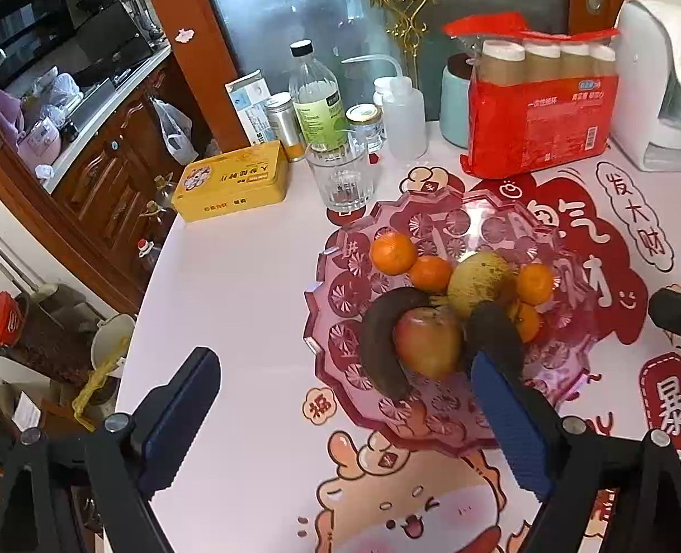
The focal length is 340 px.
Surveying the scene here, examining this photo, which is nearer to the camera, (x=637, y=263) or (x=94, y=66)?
(x=637, y=263)

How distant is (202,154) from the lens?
168.8 cm

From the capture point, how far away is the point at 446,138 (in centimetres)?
51.1

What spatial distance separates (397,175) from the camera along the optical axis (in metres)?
0.493

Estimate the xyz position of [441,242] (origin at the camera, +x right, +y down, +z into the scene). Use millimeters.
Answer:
(115, -38, 378)

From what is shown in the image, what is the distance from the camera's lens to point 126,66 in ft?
4.354

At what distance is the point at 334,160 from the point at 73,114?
48.15 inches

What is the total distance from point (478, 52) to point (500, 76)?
0.038 metres

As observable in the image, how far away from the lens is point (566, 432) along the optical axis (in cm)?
6.6

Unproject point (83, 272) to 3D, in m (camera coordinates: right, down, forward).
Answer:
(-0.909, -0.003, 0.967)

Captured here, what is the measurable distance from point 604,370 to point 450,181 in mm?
330

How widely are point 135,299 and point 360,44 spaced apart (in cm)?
122.8

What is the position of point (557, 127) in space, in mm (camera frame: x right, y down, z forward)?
(306, -205, 381)

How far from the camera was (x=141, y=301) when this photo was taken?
4.065ft

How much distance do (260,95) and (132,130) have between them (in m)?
1.184

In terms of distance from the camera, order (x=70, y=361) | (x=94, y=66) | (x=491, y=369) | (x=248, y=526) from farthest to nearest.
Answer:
(x=94, y=66) → (x=70, y=361) → (x=248, y=526) → (x=491, y=369)

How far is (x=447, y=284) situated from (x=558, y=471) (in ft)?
0.961

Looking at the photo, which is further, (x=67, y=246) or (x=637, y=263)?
(x=67, y=246)

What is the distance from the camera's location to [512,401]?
8.1 centimetres

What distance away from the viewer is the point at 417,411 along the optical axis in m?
0.269

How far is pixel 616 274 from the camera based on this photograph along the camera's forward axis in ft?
1.086

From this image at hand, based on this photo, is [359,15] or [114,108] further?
[114,108]

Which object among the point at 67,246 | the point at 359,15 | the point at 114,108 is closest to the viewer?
the point at 359,15
